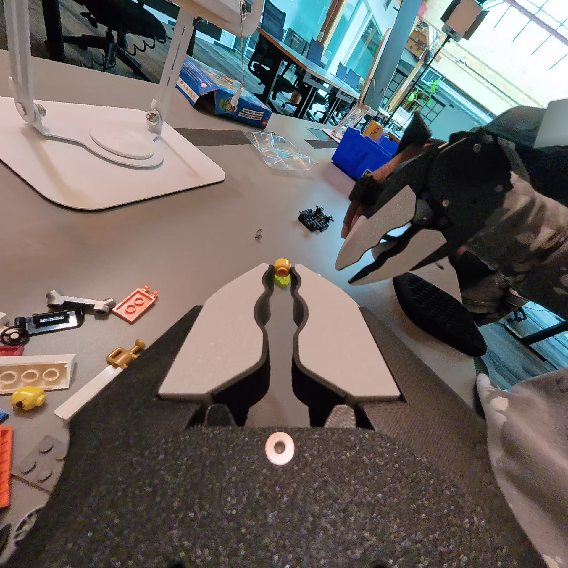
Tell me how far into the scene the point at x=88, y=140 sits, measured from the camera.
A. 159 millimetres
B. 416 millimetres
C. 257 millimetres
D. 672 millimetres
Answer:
C
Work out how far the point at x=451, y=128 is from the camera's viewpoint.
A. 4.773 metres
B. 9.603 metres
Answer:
A
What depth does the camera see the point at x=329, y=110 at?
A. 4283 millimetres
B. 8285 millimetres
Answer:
A
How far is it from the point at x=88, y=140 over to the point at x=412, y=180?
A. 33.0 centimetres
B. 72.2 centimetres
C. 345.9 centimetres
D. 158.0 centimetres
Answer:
A
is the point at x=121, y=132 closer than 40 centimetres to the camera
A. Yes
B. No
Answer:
A
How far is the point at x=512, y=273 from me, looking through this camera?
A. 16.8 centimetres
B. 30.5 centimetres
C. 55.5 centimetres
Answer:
B
